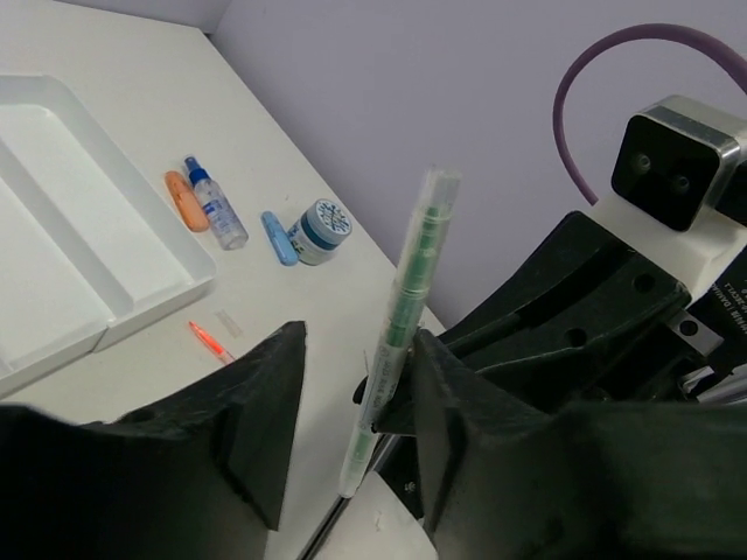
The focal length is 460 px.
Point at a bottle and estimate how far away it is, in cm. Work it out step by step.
Location: (227, 226)
Endpoints: (188, 156), (238, 247)
Size in the image = sqrt((238 - 188)**2 + (247 - 156)**2) = 104 px
Real size ~ 13.4 cm
Distance = focal length * real size / size in the image = 460 * 13.4 / 104 = 59.3 cm
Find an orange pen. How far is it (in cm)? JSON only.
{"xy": [188, 204], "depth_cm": 53.4}
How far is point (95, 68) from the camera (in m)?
0.57
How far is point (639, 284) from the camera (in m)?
0.17
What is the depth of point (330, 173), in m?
0.83
